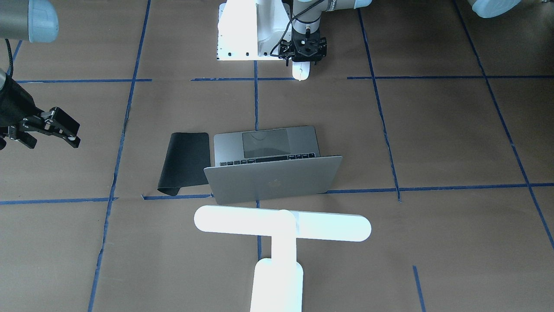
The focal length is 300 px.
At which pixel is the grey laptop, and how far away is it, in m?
(279, 164), 0.656 m
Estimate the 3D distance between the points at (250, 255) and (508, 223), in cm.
72.4
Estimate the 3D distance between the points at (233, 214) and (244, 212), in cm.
1.6
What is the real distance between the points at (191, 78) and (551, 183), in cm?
115.0
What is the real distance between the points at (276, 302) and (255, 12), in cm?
81.9
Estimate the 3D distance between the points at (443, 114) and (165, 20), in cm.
101.8
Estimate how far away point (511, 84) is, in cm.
104.0
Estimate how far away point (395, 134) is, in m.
0.934
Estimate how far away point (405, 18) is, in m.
1.141
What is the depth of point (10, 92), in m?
0.467
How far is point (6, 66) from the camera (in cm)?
96.6
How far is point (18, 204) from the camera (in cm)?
79.3
